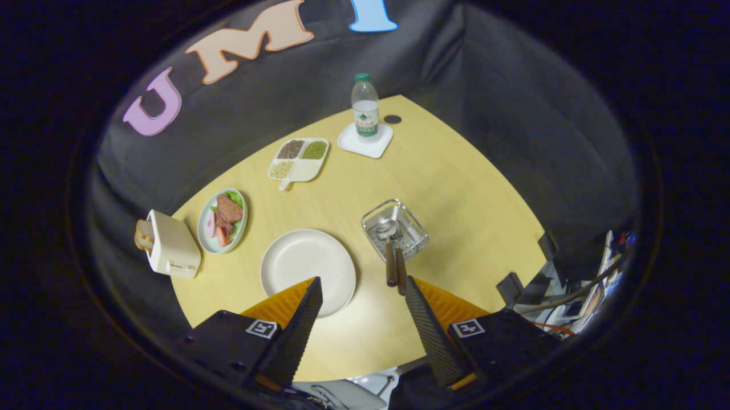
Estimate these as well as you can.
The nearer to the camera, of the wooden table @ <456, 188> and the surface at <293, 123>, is the wooden table @ <456, 188>.
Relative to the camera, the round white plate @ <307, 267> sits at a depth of three hundred thirty-seven millimetres.
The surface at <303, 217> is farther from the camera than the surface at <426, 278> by eighty millimetres.
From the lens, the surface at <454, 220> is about three hundred sixty-two millimetres away.
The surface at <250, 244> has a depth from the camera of three hundred seventy-four millimetres.
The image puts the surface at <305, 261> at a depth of three hundred forty-two millimetres.
